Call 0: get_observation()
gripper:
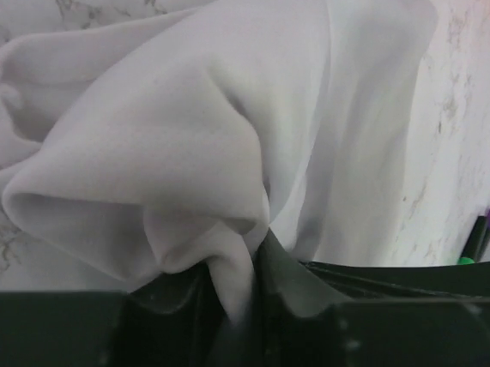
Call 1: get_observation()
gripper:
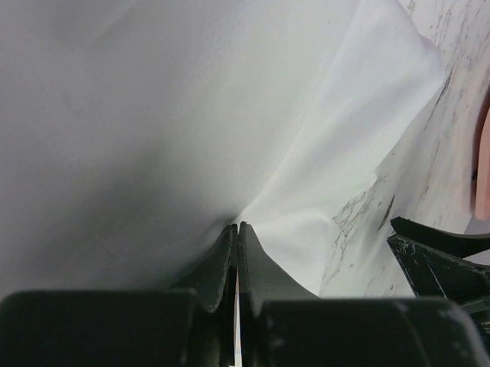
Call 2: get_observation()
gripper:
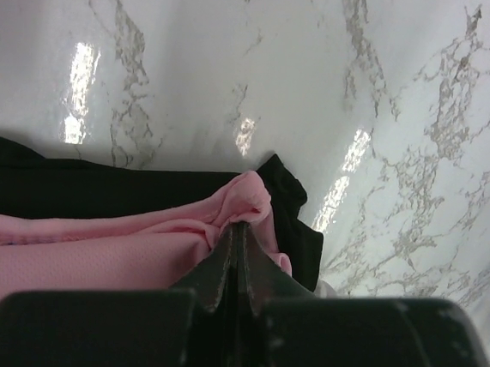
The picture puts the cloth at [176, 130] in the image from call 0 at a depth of 0.09 m.
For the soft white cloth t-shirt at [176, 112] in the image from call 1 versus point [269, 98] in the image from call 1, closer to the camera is the soft white cloth t-shirt at [176, 112] in the image from call 1.
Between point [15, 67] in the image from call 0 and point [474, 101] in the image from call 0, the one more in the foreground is point [15, 67] in the image from call 0.
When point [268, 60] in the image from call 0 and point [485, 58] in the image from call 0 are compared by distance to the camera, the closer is point [268, 60] in the image from call 0.
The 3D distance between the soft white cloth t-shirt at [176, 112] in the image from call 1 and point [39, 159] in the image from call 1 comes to 0.06 m.
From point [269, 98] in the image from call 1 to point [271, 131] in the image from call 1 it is 0.02 m.
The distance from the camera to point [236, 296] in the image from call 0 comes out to 0.10 m.
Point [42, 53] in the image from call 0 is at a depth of 0.09 m.
